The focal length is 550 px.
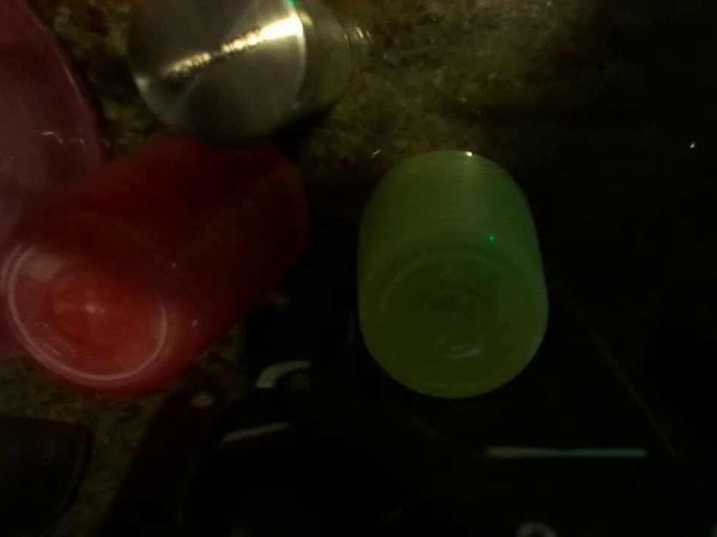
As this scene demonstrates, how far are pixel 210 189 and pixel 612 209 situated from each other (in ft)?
0.525

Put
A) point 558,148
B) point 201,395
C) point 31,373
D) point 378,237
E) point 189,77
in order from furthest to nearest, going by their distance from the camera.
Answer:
point 31,373, point 558,148, point 378,237, point 189,77, point 201,395

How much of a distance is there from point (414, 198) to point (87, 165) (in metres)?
0.149

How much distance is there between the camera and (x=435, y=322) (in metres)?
0.157

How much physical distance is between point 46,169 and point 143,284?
0.128 m

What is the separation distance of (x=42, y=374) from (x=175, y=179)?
0.168 metres

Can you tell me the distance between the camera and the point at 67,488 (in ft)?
0.968

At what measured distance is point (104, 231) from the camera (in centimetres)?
14.6

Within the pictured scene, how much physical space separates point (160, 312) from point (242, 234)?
0.140 feet

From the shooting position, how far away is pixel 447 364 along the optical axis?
162mm

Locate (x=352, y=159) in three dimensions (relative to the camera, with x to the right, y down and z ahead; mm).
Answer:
(-2, -46, 231)

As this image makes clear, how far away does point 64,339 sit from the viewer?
0.498 ft

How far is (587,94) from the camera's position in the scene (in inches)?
8.26

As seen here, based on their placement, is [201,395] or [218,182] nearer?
[201,395]

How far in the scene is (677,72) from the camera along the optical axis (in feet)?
0.666

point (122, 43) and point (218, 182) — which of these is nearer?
point (218, 182)

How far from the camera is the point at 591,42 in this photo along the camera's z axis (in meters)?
0.203

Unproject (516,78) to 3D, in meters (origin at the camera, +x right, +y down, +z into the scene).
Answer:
(0.062, -0.075, 0.211)

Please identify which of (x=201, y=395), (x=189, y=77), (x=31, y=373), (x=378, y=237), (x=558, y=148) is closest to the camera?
(x=201, y=395)

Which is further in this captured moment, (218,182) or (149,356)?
(218,182)

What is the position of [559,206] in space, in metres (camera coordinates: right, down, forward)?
(0.085, -0.026, 0.226)

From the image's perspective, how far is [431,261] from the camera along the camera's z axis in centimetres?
15.1

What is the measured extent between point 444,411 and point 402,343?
0.120 meters
